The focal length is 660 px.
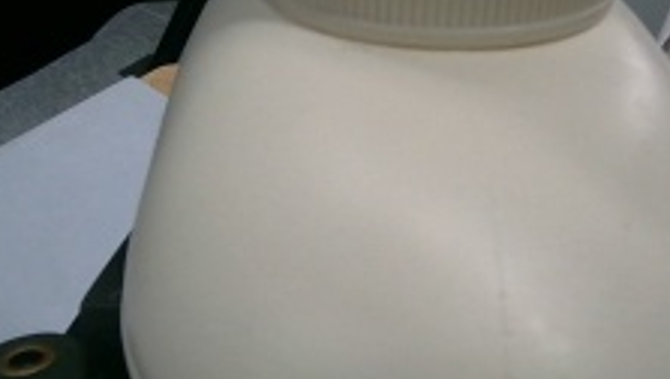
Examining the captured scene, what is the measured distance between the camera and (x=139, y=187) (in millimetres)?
421

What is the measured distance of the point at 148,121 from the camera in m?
0.466

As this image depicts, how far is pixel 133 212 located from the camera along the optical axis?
1.329 feet

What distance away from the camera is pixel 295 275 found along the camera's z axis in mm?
63

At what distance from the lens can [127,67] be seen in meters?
1.544

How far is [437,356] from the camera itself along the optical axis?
5.8 cm

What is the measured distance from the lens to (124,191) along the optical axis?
417 mm

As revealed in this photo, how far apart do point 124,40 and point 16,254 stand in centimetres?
134.5

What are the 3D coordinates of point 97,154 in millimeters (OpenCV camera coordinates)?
(-161, -23, 440)

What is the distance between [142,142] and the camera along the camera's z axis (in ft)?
1.474

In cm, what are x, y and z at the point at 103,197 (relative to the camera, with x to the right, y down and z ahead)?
(-14.7, 0.5, 41.4)

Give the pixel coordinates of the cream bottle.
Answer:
[449, 290]
